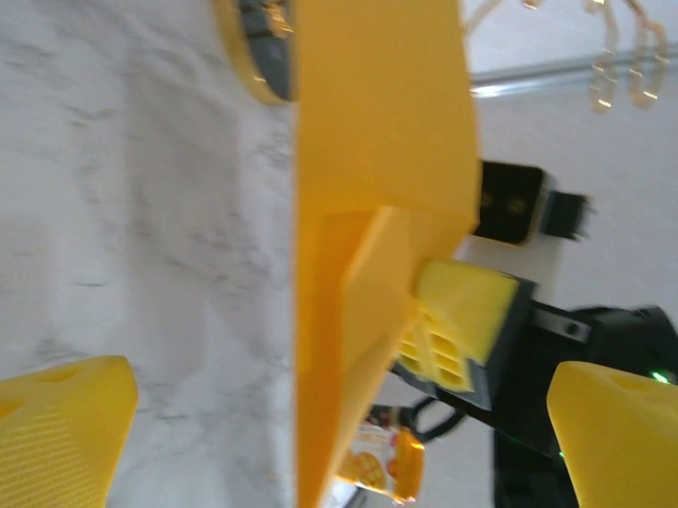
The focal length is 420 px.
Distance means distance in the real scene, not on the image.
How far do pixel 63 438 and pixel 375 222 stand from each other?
0.086 m

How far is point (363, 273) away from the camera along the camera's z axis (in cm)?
11.6

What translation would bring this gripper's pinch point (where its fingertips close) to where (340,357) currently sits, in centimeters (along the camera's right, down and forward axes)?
(0.0, -0.2, 1.4)

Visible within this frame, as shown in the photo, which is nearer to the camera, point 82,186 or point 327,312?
point 327,312

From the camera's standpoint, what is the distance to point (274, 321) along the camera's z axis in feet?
1.390

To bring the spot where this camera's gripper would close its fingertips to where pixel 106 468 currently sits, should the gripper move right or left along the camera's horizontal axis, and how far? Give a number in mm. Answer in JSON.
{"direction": "left", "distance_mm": 49}

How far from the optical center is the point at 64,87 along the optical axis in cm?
21.2

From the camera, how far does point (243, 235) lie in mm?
371

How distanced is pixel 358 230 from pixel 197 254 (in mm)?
224

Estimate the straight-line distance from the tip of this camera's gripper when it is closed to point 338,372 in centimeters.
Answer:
1.3

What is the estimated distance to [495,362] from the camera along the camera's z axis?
0.154 metres

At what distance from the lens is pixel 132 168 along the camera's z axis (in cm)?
25.4

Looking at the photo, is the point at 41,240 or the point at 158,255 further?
the point at 158,255

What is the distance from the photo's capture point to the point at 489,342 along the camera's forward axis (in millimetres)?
147

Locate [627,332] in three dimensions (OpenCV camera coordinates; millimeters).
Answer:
(148, 41, 209)

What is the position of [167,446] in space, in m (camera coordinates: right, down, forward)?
(-0.115, 0.132, 0.279)

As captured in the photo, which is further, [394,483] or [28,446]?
[394,483]

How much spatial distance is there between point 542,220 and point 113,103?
0.249m

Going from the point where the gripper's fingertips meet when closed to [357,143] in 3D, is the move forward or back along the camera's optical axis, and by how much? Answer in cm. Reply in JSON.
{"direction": "forward", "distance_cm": 2.3}

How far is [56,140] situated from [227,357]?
20.5 centimetres

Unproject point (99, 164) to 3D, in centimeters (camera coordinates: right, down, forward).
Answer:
(-13.4, -4.9, 23.2)

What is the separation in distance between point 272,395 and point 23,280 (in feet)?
0.901

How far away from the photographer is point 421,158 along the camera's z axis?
5.53 inches

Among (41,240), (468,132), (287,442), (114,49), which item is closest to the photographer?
(468,132)

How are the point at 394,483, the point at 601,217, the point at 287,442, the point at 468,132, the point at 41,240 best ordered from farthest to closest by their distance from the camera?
the point at 601,217 → the point at 394,483 → the point at 287,442 → the point at 41,240 → the point at 468,132

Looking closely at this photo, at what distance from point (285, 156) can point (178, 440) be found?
293 mm

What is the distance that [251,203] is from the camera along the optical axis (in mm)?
384
